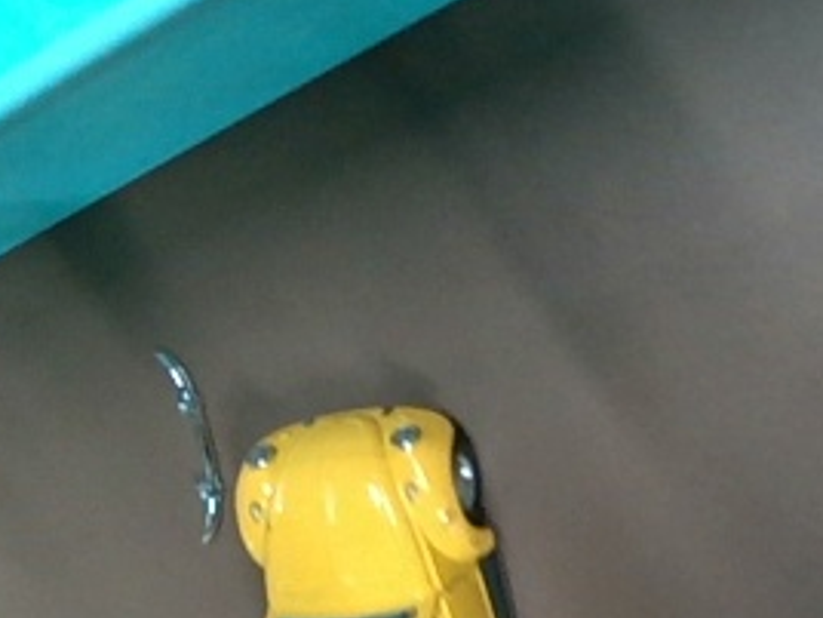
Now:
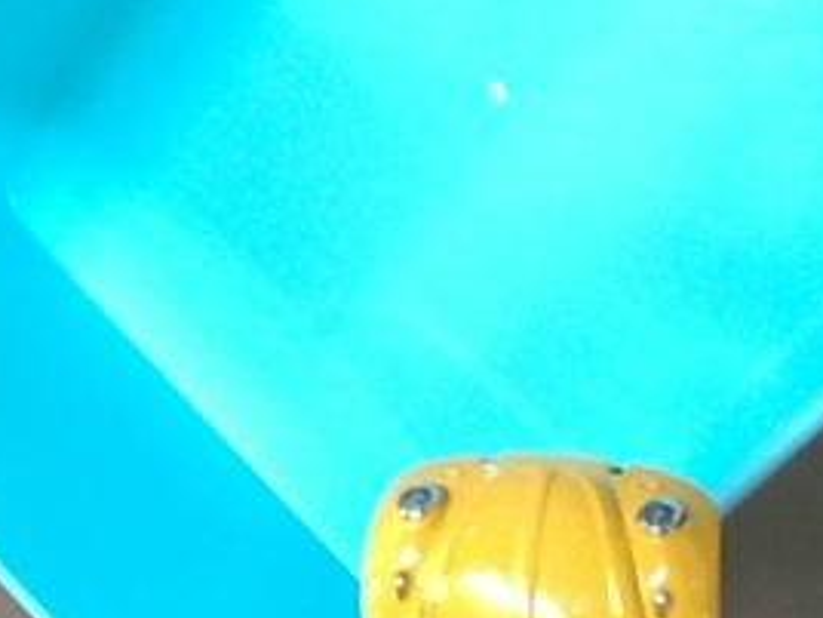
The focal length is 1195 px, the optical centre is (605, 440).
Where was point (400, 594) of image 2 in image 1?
moved
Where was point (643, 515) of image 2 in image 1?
moved
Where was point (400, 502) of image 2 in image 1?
moved
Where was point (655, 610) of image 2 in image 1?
moved
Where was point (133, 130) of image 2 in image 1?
out of view
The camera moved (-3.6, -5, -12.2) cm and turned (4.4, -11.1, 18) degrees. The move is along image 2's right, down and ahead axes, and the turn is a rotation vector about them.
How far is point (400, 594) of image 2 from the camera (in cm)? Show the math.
Same point in image 1: it moved, so can't triangulate
Depth by eye ~ 14.8 cm
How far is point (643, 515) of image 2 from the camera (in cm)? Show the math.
Same point in image 1: it moved, so can't triangulate
Depth by eye ~ 14.9 cm
